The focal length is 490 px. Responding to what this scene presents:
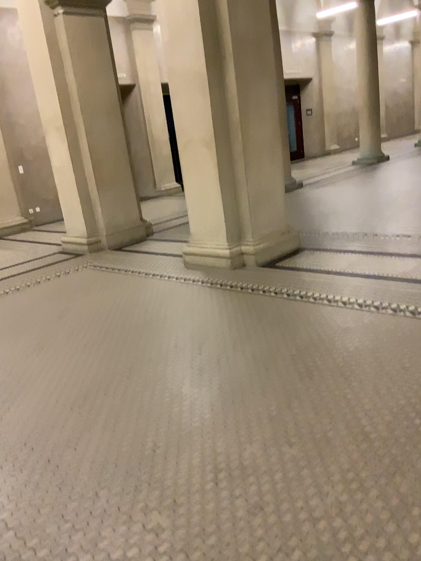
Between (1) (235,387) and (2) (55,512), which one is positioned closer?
(2) (55,512)

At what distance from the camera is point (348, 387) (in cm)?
254

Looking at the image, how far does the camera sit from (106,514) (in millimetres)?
1898

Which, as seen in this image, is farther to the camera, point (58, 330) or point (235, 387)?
point (58, 330)

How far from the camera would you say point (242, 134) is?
15.9 ft

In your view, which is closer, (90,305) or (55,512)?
(55,512)

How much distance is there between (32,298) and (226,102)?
2.73 meters

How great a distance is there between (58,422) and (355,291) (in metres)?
2.45

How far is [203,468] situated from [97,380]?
1.15 m

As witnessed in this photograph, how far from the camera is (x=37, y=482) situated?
2.15 m

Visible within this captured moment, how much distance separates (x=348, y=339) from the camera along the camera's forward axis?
3.08 meters

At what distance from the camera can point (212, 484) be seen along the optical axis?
6.48 feet

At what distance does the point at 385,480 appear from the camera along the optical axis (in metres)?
1.89

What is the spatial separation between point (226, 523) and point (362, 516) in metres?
0.48

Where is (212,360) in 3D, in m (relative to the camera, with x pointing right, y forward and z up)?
(0.01, 3.07, -0.50)

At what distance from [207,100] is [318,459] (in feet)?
12.2

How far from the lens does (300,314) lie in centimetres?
363

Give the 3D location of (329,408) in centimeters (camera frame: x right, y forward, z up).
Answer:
(58, 238, -62)

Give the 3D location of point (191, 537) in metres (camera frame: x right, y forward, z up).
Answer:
(-0.07, 1.73, -0.91)

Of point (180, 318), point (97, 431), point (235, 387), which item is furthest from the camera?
point (180, 318)

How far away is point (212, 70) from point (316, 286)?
92.1 inches

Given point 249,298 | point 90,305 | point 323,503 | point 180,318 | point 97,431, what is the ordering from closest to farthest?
1. point 323,503
2. point 97,431
3. point 180,318
4. point 249,298
5. point 90,305

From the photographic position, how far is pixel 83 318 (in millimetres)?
4123
